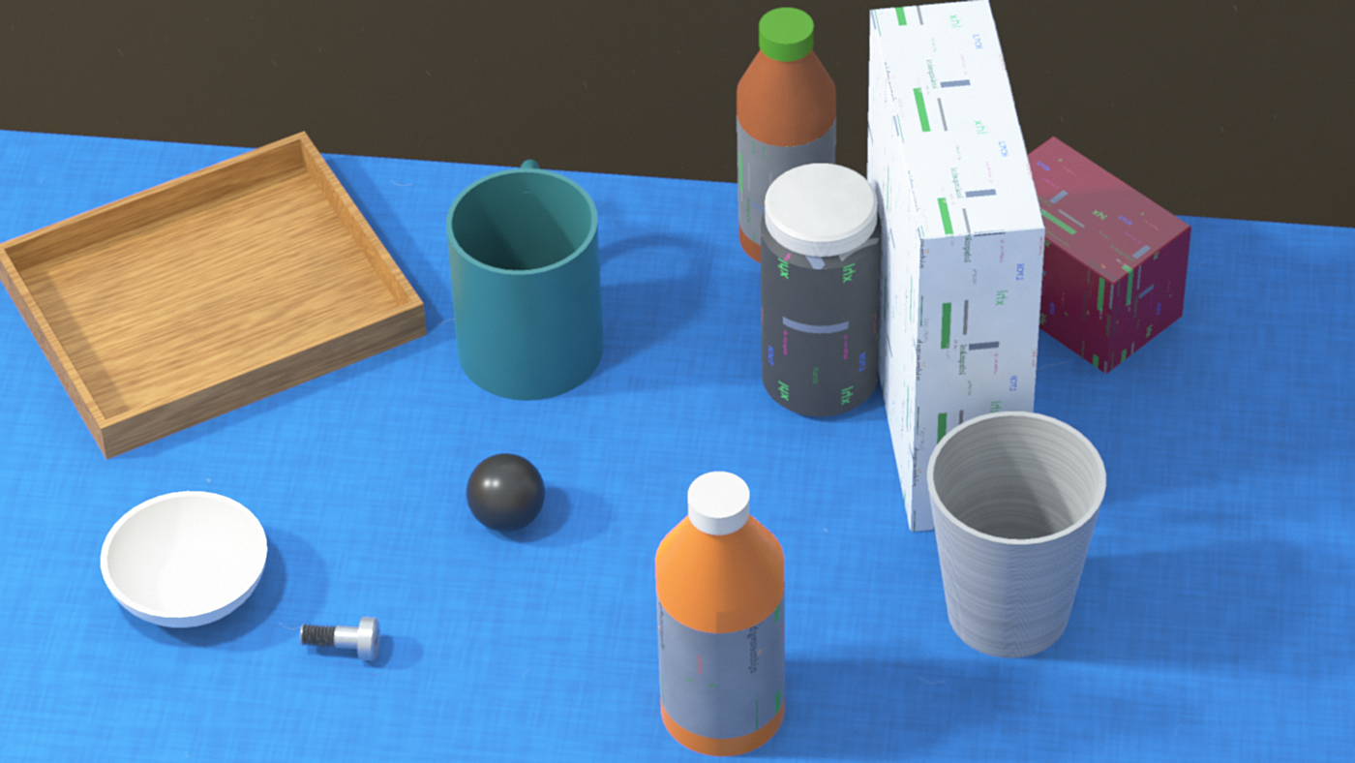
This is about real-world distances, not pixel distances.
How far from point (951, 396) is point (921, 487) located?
0.232 feet

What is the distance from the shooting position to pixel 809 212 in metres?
2.124

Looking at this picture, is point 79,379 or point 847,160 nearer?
point 79,379

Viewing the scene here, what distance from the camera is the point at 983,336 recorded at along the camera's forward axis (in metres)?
2.050

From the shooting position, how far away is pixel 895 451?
219.0 cm

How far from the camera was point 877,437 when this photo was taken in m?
2.204

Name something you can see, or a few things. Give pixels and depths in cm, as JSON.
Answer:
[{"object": "cup", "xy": [1013, 500], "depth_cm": 210.4}, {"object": "ball", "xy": [505, 492], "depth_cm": 213.2}]

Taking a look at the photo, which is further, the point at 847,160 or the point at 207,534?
the point at 847,160

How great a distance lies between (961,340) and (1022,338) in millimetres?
32

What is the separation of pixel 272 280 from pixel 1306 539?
0.608m

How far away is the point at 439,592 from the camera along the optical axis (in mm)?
2134

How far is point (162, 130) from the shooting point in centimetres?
286.9

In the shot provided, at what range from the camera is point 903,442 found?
2148 millimetres

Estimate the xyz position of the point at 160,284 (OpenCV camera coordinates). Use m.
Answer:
(-0.298, -0.056, 2.293)

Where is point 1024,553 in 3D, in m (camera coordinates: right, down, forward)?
(0.175, 0.087, 2.014)

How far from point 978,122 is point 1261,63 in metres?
0.690

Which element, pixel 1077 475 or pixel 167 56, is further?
pixel 167 56

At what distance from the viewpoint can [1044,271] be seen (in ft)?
7.293
